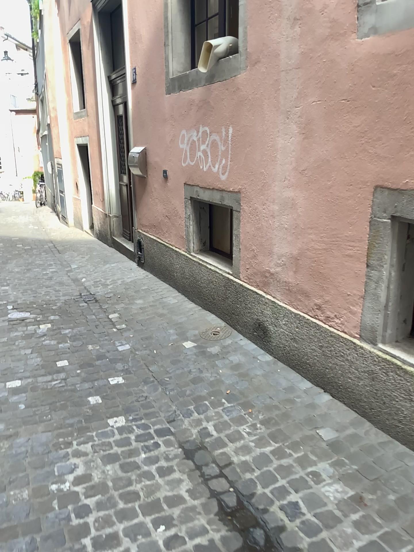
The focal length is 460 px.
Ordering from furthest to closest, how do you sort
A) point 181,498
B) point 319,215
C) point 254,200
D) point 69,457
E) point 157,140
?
point 157,140
point 254,200
point 319,215
point 69,457
point 181,498

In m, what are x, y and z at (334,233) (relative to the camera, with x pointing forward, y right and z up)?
(2.47, 0.69, 0.20)

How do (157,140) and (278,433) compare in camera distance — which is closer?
(278,433)

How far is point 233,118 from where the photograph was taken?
130 inches

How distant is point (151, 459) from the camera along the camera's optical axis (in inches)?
86.8

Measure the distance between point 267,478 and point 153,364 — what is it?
4.38 feet

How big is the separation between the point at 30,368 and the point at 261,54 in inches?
101

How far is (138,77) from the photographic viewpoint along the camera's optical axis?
492 cm

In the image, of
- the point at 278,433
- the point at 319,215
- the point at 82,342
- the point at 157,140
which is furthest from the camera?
the point at 157,140

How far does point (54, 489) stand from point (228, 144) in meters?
2.51

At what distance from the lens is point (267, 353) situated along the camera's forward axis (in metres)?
3.19

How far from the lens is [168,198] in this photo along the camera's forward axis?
4.60 m

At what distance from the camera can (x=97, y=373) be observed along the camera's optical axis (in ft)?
10.1

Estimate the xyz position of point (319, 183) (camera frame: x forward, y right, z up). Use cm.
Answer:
(253, 62, 48)

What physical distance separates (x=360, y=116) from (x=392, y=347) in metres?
1.12

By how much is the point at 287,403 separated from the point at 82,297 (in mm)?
2819

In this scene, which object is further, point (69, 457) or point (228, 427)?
point (228, 427)

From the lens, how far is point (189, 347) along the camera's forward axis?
11.2ft

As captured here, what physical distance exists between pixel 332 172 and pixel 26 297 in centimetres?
353

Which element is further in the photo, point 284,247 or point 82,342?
point 82,342

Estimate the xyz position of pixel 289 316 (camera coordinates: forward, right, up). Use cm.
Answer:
(297, 54, -31)

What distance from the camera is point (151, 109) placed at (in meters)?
4.81

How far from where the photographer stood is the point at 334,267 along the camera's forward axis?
2.51m
